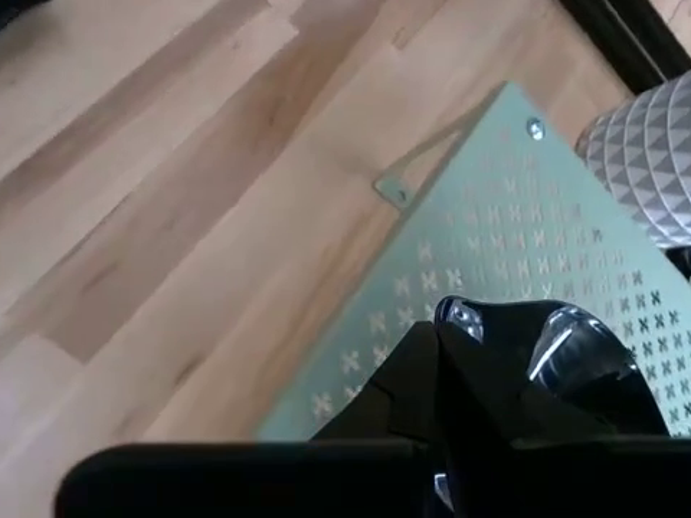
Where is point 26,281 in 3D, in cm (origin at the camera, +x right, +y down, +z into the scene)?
(-15.5, 1.1, 24.3)

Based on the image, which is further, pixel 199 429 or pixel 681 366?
pixel 199 429

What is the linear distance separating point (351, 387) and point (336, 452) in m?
0.120

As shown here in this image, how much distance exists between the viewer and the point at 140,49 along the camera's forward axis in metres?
0.274

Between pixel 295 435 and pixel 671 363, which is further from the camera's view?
pixel 671 363

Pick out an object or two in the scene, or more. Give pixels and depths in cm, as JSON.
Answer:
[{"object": "held plate", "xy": [559, 353], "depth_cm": 13.8}]

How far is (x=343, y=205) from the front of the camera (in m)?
0.305

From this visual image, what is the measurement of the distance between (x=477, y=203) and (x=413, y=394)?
0.409 ft

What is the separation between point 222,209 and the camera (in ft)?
0.916

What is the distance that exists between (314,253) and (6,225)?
0.509ft

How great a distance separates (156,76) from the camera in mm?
275

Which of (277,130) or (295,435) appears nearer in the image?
(295,435)

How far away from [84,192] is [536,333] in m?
0.234

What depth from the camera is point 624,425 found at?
139 millimetres

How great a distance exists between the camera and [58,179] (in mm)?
253

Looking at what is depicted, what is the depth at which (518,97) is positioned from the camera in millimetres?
193

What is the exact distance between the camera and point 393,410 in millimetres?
64

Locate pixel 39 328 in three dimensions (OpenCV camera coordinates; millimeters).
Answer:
(-149, 34, 243)
